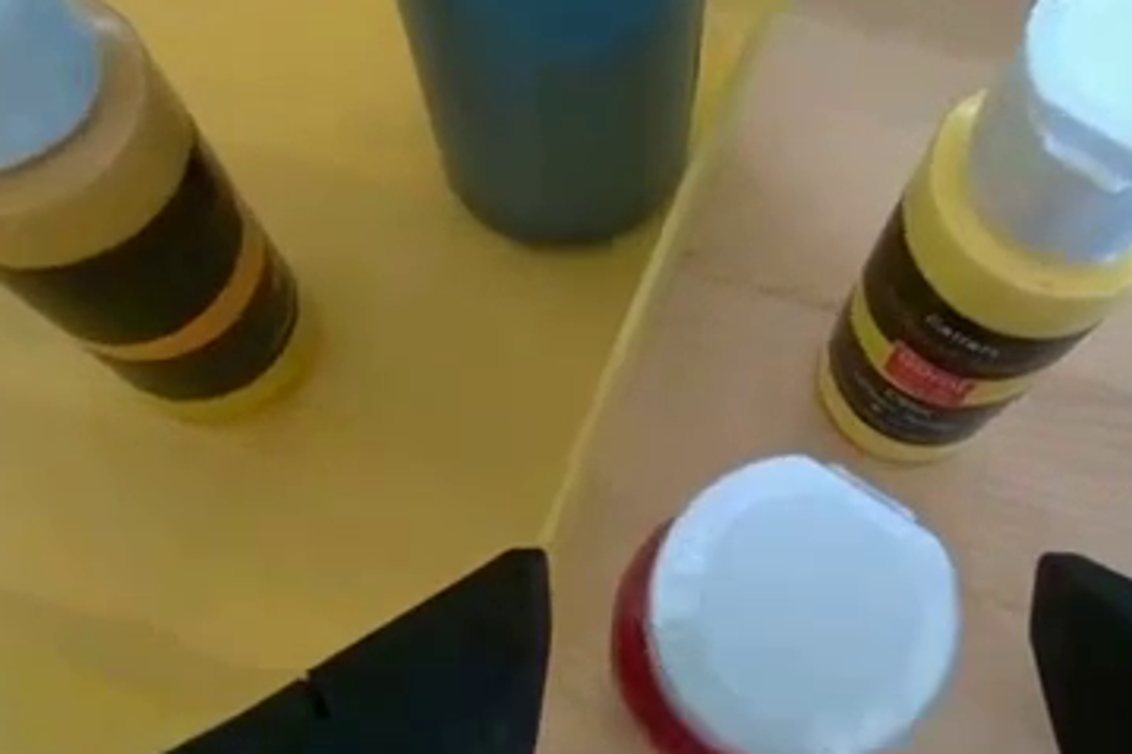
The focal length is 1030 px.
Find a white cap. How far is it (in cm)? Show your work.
Location: (793, 619)
Edge pixels: (666, 538), (928, 702)
Span in pixels = sqrt((928 - 666)^2 + (702 - 538)^2) = 309 px
Physical span: about 2.6 cm
Depth = focal length * physical span / span in pixels = 1030 * 2.6 / 309 = 8.7 cm
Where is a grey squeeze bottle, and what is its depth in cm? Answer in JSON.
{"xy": [559, 20], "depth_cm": 14.0}
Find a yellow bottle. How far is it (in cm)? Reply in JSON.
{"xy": [1045, 212], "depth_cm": 11.7}
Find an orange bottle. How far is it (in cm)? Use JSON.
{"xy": [23, 149], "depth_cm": 11.1}
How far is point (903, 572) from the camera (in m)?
0.089
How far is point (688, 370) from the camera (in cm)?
19.9
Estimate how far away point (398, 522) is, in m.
0.185
